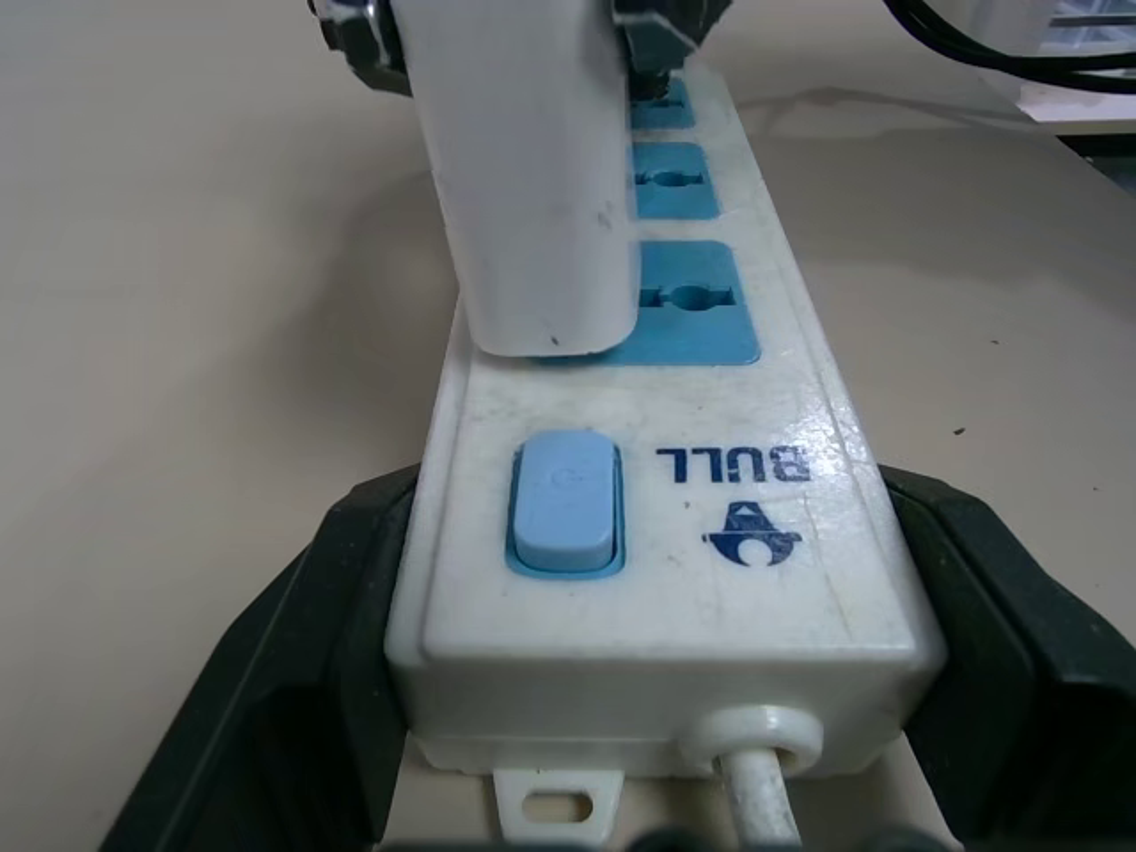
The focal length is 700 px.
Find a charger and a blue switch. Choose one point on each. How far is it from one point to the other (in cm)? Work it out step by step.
Charger: at (524, 180), depth ≈ 7.4 cm
Blue switch: at (563, 504), depth ≈ 7.8 cm
Gap in the image plane ≈ 3.5 cm
Depth gap = 7.8 - 7.4 = 0.4 cm
Distance = sqrt(gap in the image plane^2 + depth gap^2) = sqrt(3.5^2 + 0.4^2) = 3.5 cm
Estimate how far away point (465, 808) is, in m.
0.09
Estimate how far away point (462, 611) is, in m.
0.07
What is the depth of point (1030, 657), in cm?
6.0
